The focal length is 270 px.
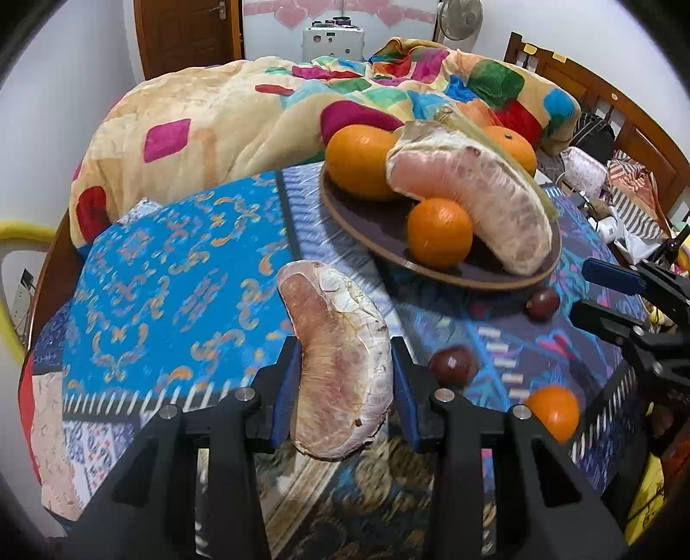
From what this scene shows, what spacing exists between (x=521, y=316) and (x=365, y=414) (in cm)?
11.4

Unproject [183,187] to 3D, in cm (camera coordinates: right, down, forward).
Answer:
(-24.0, -13.4, 32.5)

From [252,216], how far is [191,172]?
9.44 inches

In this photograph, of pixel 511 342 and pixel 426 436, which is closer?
pixel 426 436

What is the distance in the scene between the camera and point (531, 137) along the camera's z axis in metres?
0.43

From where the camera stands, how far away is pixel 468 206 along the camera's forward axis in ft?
0.43

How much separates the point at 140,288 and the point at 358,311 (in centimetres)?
14.9

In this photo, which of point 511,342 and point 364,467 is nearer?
point 364,467

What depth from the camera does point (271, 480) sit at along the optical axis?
87 mm

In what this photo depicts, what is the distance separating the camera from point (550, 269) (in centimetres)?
13.0

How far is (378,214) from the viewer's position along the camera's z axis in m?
0.17

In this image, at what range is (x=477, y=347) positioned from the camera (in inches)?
5.00

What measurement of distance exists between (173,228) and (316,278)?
0.429ft

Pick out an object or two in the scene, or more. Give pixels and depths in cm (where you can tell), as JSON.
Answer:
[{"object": "wooden headboard", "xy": [582, 78]}, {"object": "colourful blanket", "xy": [259, 112], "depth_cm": 35.9}, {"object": "loose orange", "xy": [554, 412], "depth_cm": 7.9}, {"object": "brown plate", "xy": [367, 224], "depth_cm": 16.2}, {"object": "peeled pomelo wedge", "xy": [341, 362], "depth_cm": 10.7}]

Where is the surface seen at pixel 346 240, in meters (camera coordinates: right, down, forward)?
(0.000, -0.024, 0.169)

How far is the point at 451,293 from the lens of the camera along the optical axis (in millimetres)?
146

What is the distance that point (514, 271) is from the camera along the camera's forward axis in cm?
12.9
